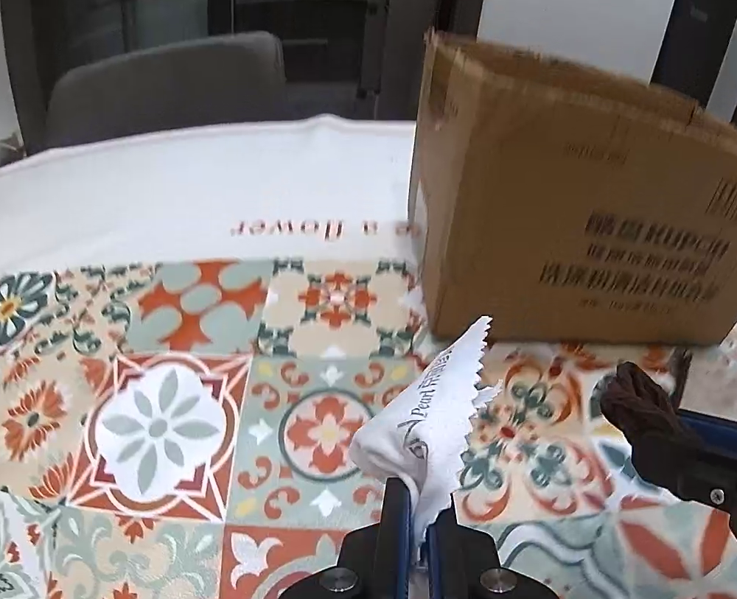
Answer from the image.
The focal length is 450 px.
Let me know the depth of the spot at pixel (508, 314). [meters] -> 0.245 m
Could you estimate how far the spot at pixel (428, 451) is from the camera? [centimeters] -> 10.2 cm
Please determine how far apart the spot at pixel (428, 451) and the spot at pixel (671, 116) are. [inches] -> 14.0 in
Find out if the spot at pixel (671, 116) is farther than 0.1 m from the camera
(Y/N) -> Y
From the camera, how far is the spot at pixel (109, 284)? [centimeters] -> 30.1 cm
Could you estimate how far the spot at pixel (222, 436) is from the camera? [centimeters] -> 21.1 cm
